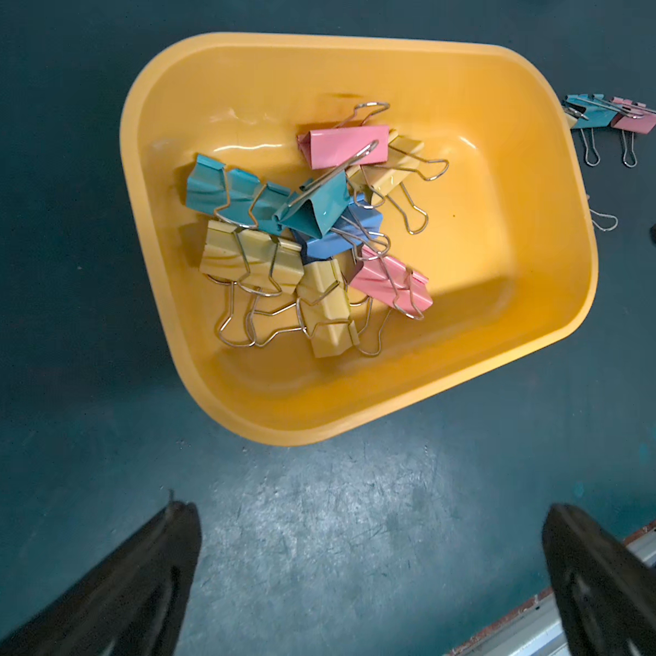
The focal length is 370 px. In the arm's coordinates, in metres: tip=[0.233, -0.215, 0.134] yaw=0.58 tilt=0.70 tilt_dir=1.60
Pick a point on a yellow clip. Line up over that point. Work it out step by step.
Yellow clip: at (332, 333)
Going straight down, the gripper lands at: (285, 438)
Offset right in the image ≈ 0.021 m
Offset up in the image ≈ 0.056 m
Image right, in the arm's axes = (cos(yaw), sin(yaw)) = (cos(0.58), sin(0.58)) = (0.836, 0.548)
Image up, in the arm's axes = (-sin(yaw), cos(yaw)) = (-0.548, 0.836)
Move = offset right × image right + offset up × image up = 0.021 × (0.836, 0.548) + 0.056 × (-0.548, 0.836) = (-0.013, 0.058) m
Goal = tip + move = (0.233, -0.215) + (-0.013, 0.058) = (0.220, -0.157) m
Distance to move = √((-0.013)² + 0.058²) = 0.059 m
Lined up already (within 0.02 m)? 0.059 ≥ 0.02, so no
